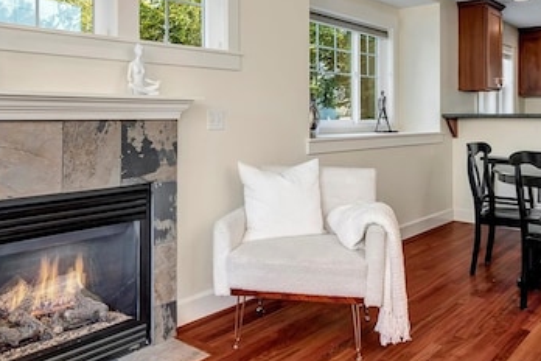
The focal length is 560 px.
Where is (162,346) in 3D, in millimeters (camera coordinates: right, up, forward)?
(-524, -810, 2777)

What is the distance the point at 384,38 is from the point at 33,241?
4138 mm

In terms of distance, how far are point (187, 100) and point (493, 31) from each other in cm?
415

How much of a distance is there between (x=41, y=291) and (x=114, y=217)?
0.45 meters

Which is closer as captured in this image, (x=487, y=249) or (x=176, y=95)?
(x=176, y=95)

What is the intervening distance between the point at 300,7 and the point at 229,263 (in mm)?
1873

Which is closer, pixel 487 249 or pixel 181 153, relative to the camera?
pixel 181 153

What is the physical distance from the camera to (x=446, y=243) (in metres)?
4.84

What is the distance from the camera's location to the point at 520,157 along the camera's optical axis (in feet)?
10.8

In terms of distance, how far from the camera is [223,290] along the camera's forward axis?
2736mm

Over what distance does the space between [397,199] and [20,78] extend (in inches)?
133

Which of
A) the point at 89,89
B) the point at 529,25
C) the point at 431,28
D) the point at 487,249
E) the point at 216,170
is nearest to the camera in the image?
the point at 89,89

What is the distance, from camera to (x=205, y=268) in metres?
3.19

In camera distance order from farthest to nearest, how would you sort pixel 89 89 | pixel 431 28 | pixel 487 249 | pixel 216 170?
pixel 431 28, pixel 487 249, pixel 216 170, pixel 89 89

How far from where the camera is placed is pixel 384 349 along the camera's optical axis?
2.67 metres

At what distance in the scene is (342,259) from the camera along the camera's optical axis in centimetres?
260

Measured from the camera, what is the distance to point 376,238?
2.58 meters

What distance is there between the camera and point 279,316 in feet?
10.4

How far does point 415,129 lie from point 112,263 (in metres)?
3.76

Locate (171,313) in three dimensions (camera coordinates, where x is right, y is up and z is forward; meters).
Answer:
(-0.50, -0.67, 2.88)

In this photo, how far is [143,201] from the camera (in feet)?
9.05

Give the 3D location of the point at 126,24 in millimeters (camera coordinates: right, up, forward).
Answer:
(-682, 746, 2762)
